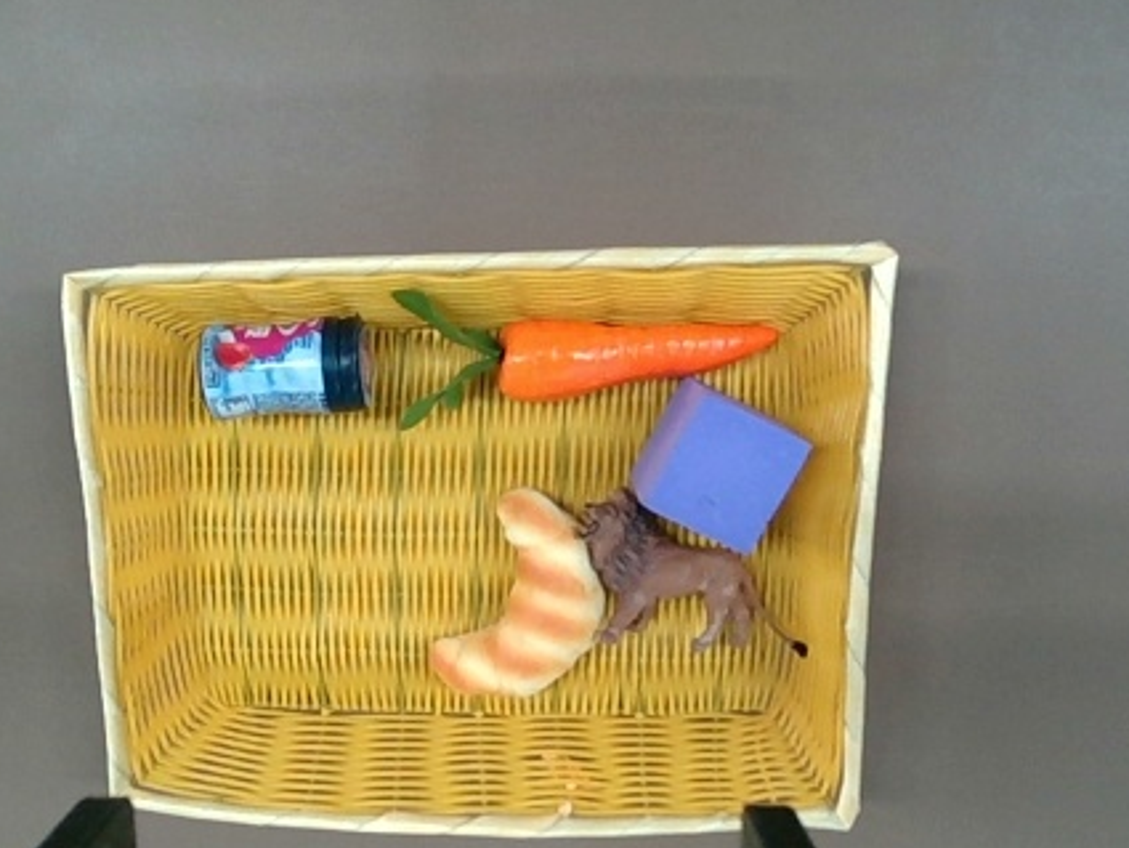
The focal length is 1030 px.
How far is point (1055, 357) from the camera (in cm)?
53.2
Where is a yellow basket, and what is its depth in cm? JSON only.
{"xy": [282, 562], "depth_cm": 56.9}
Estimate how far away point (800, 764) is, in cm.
52.8
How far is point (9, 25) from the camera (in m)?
0.529
